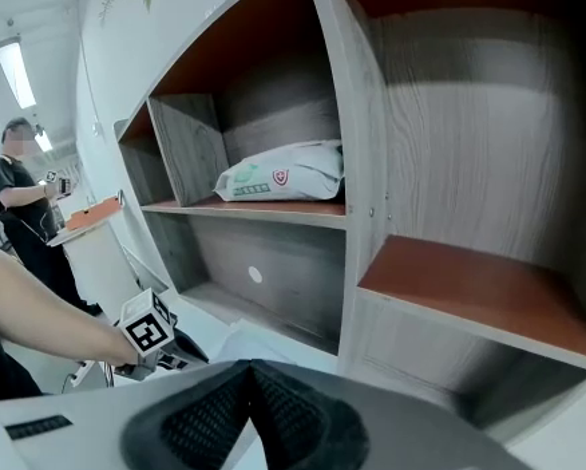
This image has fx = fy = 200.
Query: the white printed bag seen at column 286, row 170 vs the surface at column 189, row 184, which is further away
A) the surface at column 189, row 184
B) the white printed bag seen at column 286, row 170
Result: A
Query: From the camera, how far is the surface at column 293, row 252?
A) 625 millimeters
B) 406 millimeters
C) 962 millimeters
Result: B
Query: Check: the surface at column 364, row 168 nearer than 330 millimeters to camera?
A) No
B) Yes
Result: B
